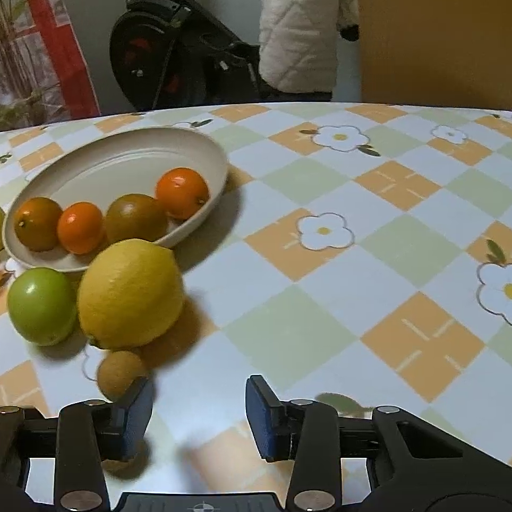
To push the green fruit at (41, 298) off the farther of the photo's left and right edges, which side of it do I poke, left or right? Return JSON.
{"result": "left"}
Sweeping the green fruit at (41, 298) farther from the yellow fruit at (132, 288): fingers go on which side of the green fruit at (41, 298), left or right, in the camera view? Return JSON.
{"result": "right"}
